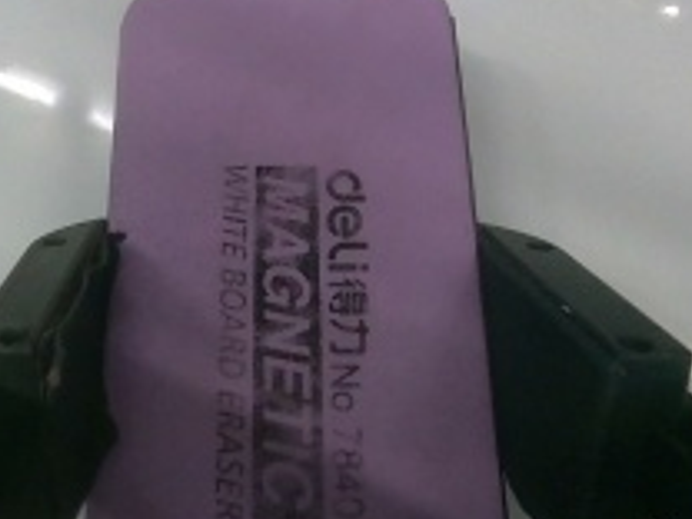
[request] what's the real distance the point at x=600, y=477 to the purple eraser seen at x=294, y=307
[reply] 3.5cm
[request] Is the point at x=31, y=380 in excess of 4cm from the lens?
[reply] yes
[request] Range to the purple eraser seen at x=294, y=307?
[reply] 8.5cm
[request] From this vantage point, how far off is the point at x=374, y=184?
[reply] 8.9cm
